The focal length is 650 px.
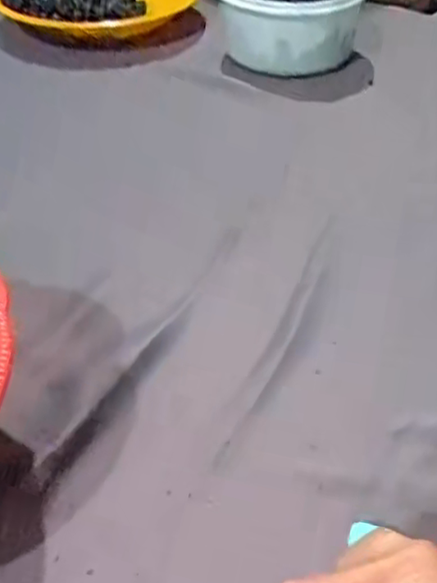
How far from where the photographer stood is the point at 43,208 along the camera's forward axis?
4.089ft

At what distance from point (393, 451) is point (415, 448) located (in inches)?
0.52

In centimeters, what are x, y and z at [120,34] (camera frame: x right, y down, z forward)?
(-10.7, -28.2, 79.6)

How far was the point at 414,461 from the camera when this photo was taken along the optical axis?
367 millimetres

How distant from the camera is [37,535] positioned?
338 mm

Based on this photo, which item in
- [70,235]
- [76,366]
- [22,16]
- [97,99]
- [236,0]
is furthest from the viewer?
[70,235]

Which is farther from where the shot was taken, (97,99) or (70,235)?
(70,235)

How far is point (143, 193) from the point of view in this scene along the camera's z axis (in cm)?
117.4

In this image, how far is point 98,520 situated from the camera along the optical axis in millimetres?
342

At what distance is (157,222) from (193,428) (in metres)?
0.874

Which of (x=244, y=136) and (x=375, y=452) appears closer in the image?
(x=375, y=452)

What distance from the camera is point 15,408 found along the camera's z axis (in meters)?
0.394

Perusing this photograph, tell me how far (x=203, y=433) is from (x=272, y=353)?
7.2cm

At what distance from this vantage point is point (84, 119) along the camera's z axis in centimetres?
107.7

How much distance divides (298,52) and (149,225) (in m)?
0.556

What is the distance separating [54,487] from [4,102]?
2.876ft

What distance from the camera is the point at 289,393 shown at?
0.392m

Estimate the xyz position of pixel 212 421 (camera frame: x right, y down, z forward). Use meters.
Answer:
(-0.003, 0.077, 0.377)

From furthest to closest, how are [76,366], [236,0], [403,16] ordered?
[403,16]
[236,0]
[76,366]

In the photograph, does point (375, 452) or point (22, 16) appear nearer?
point (375, 452)

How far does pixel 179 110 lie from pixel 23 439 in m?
0.543

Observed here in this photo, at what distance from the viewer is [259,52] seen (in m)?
0.743

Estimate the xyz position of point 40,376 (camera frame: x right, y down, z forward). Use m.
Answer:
(-0.111, 0.055, 0.413)
